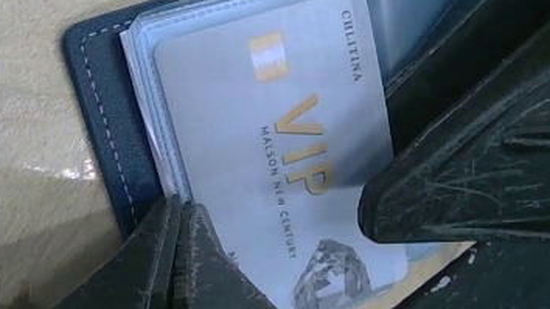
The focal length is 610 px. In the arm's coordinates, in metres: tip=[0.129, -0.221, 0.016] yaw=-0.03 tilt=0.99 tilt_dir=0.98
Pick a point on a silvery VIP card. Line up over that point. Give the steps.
Silvery VIP card: pixel (274, 93)
Where the gripper would land: (165, 211)
Offset right in the image ≈ 0.017 m
Offset up in the image ≈ 0.030 m
Image right, in the arm's axes = (cos(yaw), sin(yaw)) = (cos(-0.03), sin(-0.03)) = (1.000, -0.030)
Image up, in the arm's axes = (-sin(yaw), cos(yaw)) = (0.030, 1.000)
Move = offset right × image right + offset up × image up = 0.017 × (1.000, -0.030) + 0.030 × (0.030, 1.000) = (0.018, 0.029) m
Target = tip + move = (0.129, -0.221) + (0.018, 0.029) = (0.147, -0.192) m
Distance to move = √(0.018² + 0.029²) = 0.034 m
Lined up already (within 0.02 m)? 0.034 ≥ 0.02, so no
